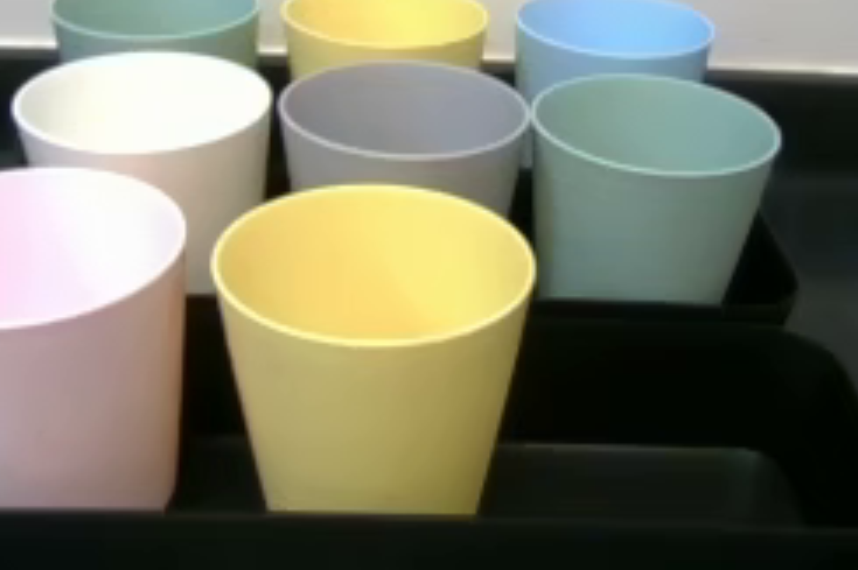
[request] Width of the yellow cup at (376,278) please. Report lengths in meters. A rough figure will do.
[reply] Something like 0.06 m.
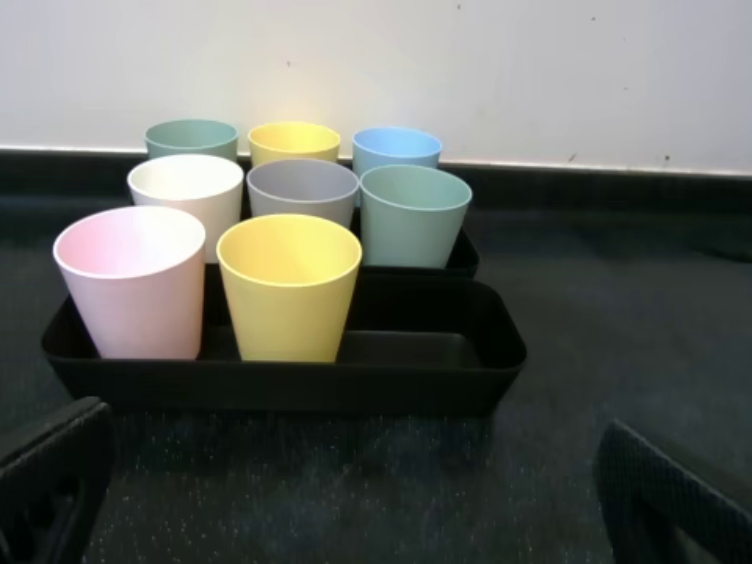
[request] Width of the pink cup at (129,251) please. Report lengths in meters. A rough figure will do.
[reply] Something like 0.07 m.
